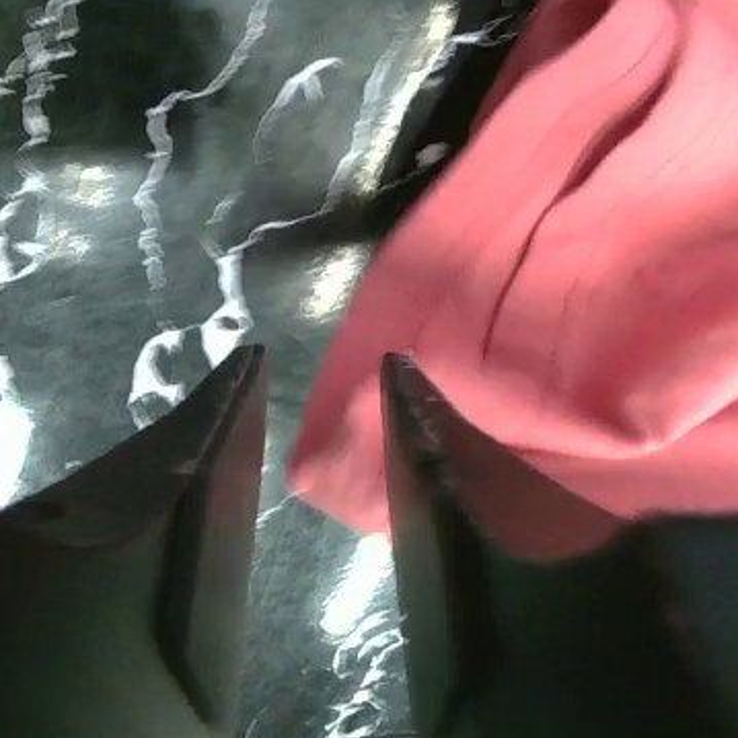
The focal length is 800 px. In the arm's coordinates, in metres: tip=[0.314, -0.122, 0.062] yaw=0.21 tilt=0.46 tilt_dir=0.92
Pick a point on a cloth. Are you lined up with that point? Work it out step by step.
Cloth: pixel (691, 272)
Where the gripper would land: (245, 234)
Offset right in the picture ≈ 0.111 m
Offset up in the picture ≈ -0.015 m
Picture right, in the arm's axes = (cos(yaw), sin(yaw)) = (cos(0.21), sin(0.21)) = (0.978, 0.208)
Picture up, in the arm's axes = (-sin(yaw), cos(yaw)) = (-0.208, 0.978)
Move = offset right × picture right + offset up × picture up = 0.111 × (0.978, 0.208) + (-0.015) × (-0.208, 0.978) = (0.112, 0.008) m
Target = tip + move = (0.314, -0.122) + (0.112, 0.008) = (0.426, -0.114) m
Distance to move = √(0.112² + 0.008²) = 0.112 m
Lined up (within 0.02 m)? 0.112 ≥ 0.02, so no
